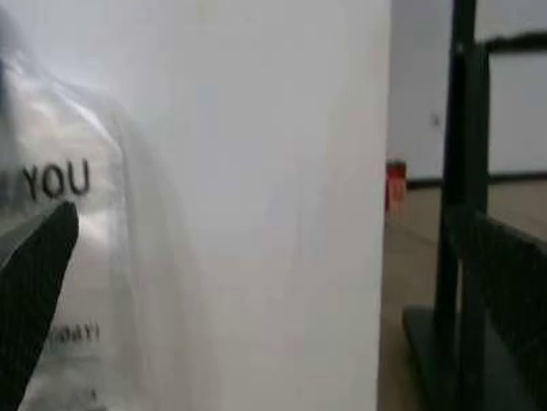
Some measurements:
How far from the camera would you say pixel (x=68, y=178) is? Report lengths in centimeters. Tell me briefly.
Looking through the camera, pixel (x=68, y=178) is about 47.1 centimeters away.
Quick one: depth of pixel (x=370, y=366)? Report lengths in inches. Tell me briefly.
Measured from the camera, pixel (x=370, y=366) is 26.0 inches away.
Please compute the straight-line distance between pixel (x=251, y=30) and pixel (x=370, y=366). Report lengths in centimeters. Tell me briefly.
The distance separating pixel (x=251, y=30) and pixel (x=370, y=366) is roughly 39.4 centimeters.
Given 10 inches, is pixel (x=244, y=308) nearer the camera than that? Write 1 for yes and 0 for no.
0
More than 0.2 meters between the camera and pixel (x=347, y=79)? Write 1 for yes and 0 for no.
1
